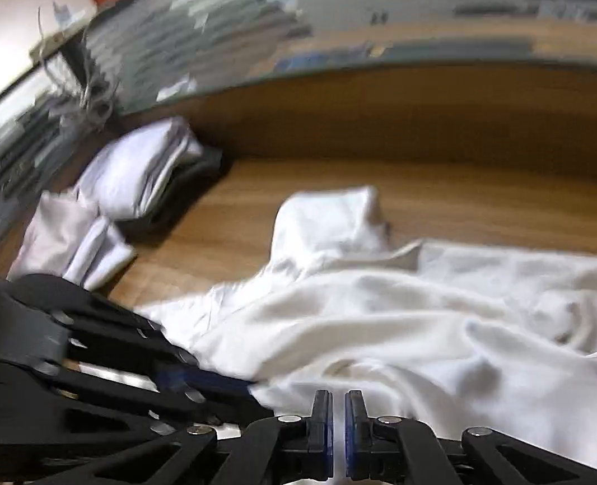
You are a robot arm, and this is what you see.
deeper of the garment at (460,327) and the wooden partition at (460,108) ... The wooden partition.
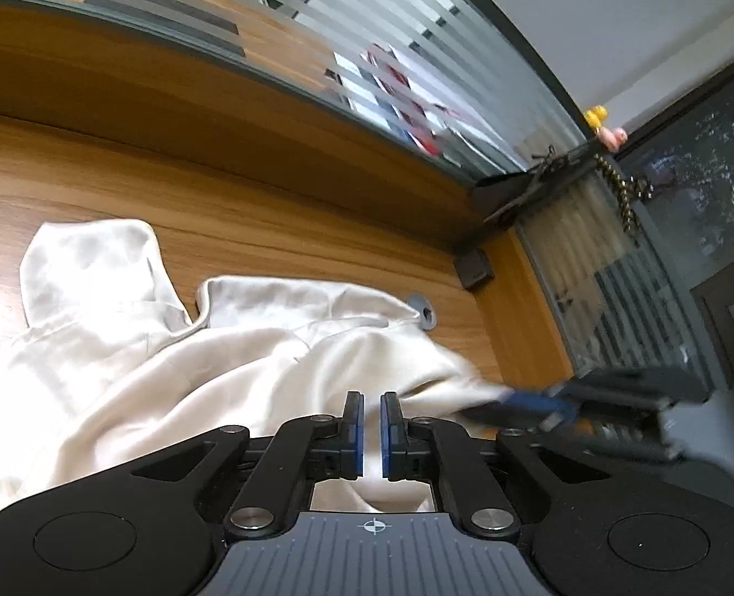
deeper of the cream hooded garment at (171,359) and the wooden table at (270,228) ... The wooden table.
